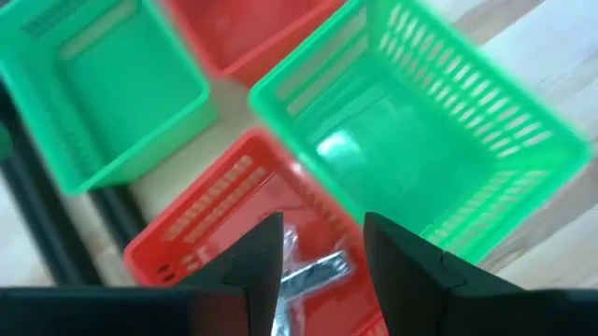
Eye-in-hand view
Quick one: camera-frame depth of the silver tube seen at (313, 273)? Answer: 20.6 cm, roughly.
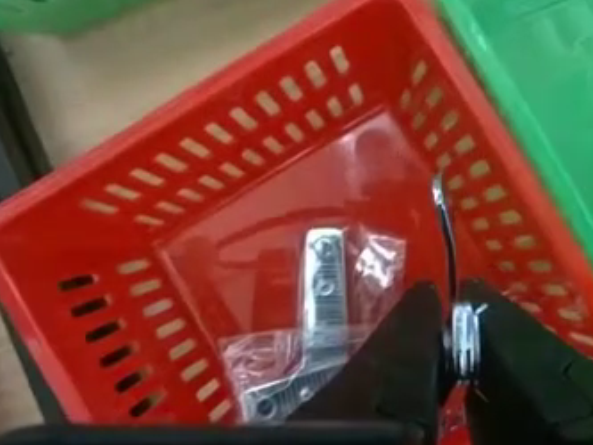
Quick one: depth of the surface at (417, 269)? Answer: 17.6 cm, roughly.
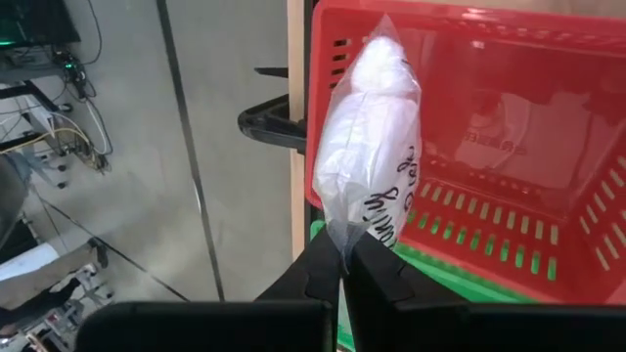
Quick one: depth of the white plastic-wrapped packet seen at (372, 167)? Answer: 10.5 cm, roughly.
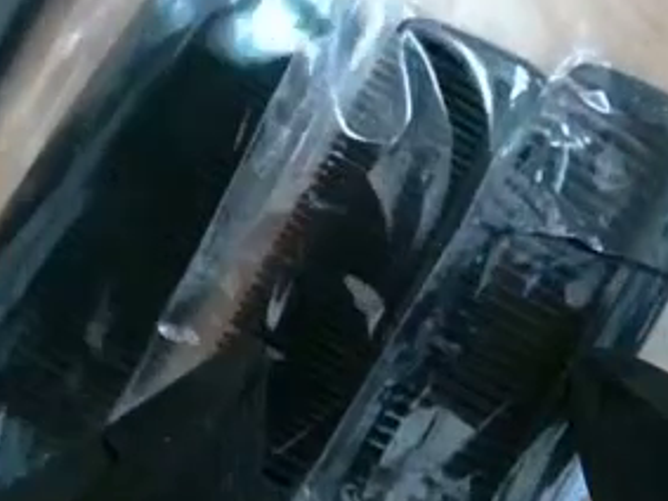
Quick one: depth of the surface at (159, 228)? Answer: 10.2 cm, roughly.
